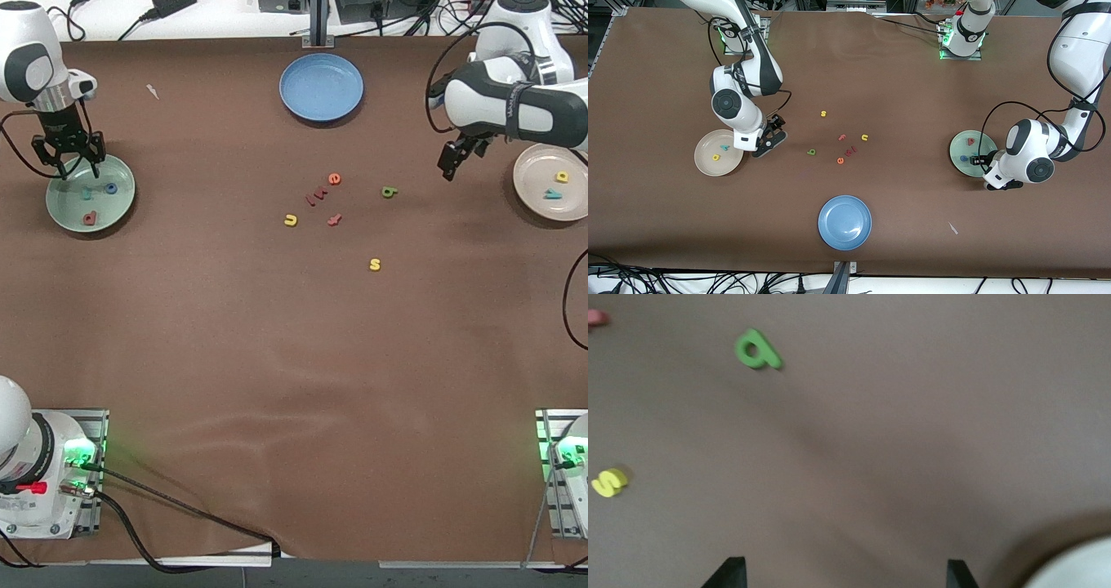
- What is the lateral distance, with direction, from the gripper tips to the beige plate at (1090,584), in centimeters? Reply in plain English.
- It comes to 19.1 centimetres right.
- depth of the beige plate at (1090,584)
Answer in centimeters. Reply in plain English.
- About 27.6 centimetres from the camera.
